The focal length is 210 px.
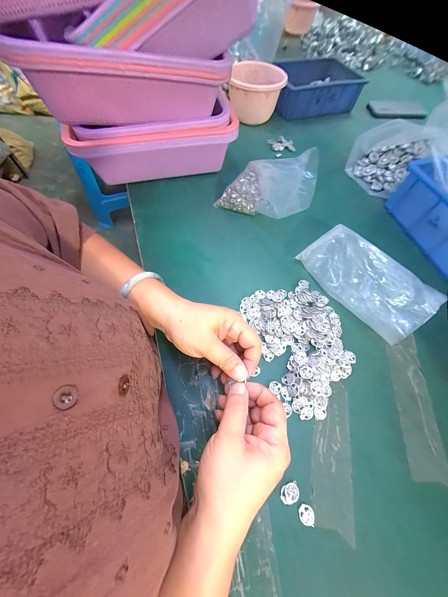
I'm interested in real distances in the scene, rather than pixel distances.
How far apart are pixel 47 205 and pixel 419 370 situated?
51.1 cm

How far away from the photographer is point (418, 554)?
0.672 ft

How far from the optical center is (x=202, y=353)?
211mm

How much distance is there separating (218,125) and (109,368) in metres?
0.43

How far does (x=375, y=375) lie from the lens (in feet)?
0.92

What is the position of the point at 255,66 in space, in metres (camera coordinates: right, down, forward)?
(0.084, -0.625, 0.566)

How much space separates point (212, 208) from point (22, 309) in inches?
14.23

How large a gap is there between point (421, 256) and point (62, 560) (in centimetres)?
55.8

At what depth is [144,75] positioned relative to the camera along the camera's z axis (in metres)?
0.29

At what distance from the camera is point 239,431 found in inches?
6.85

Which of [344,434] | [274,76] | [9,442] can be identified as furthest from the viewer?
[274,76]

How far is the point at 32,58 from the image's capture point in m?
0.26

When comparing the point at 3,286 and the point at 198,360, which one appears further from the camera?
the point at 198,360

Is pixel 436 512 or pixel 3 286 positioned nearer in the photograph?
pixel 3 286

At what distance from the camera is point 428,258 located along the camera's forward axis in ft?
1.24

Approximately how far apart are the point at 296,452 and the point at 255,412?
8.3cm

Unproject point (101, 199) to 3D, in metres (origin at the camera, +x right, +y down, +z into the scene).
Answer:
(-0.680, -0.553, 1.171)

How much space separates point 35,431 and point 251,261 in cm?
32.1

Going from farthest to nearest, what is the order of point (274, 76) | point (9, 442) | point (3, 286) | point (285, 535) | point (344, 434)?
point (274, 76)
point (344, 434)
point (285, 535)
point (3, 286)
point (9, 442)

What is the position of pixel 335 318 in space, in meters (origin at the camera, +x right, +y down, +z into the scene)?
(0.165, 0.030, 0.312)

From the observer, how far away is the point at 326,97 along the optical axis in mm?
594

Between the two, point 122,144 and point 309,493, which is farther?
point 122,144

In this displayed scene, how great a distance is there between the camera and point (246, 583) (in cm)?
19.0
